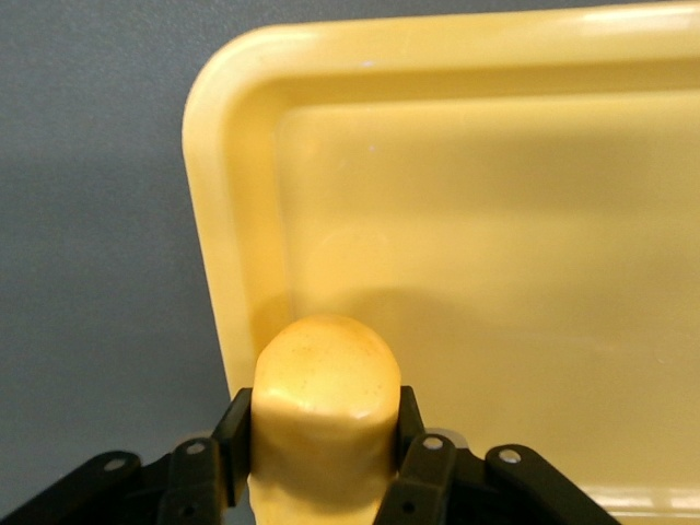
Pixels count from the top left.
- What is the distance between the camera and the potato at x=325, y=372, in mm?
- 140 mm
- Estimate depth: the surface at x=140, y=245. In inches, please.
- 7.6 in
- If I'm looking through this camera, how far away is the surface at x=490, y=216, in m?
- 0.174 m
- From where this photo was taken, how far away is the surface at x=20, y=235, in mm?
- 194 mm
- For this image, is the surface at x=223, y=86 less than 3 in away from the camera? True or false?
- False
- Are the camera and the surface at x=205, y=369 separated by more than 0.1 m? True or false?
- True
